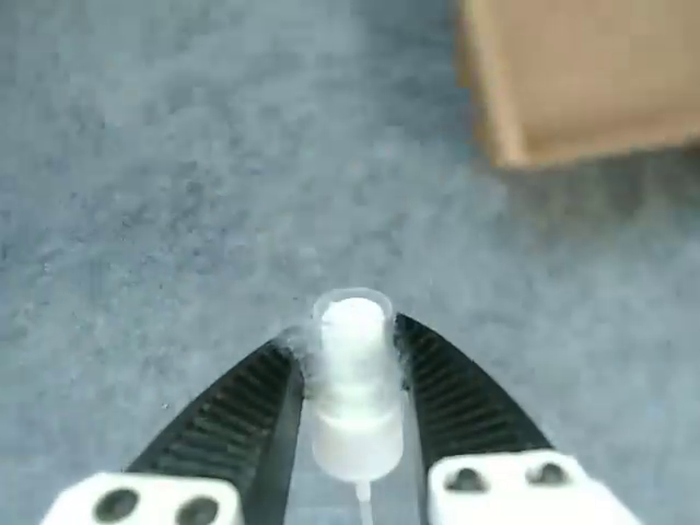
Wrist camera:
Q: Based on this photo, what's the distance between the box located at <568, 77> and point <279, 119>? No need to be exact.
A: Roughly 4 inches
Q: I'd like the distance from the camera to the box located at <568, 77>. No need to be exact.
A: Roughly 7 inches
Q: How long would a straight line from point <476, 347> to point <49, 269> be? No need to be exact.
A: Roughly 7 inches
